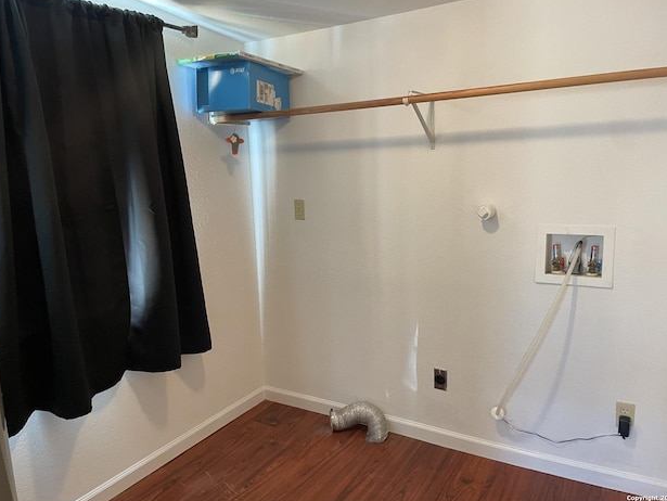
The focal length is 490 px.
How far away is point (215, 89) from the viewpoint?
7.46 ft

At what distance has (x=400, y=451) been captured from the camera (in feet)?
7.75

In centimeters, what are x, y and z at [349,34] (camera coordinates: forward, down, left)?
(236, -105, -8)

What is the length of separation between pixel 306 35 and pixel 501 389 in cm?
197

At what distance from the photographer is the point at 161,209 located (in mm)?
1992

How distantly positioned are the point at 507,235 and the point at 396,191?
1.81ft

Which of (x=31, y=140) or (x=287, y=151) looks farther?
(x=287, y=151)

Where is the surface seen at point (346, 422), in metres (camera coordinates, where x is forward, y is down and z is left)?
(2.52, 0.89, -0.07)

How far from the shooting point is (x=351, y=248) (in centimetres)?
251

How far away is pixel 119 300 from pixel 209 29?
1.42 m

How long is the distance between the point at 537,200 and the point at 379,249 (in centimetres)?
77

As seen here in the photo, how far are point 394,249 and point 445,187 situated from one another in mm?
395

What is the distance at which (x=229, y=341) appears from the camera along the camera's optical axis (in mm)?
2666

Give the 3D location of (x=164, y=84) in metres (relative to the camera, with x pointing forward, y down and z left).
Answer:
(2.05, -0.70, 0.72)

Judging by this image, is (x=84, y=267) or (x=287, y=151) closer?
(x=84, y=267)

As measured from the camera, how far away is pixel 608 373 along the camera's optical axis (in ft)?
6.50

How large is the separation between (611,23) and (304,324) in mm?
1971

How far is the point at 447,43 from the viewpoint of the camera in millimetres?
2138

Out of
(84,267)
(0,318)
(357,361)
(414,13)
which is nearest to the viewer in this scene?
(0,318)

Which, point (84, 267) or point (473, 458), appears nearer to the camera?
point (84, 267)

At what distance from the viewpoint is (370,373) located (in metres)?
2.57

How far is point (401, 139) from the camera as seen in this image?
7.51ft

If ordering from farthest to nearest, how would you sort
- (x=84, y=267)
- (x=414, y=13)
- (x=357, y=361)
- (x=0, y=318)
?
1. (x=357, y=361)
2. (x=414, y=13)
3. (x=84, y=267)
4. (x=0, y=318)
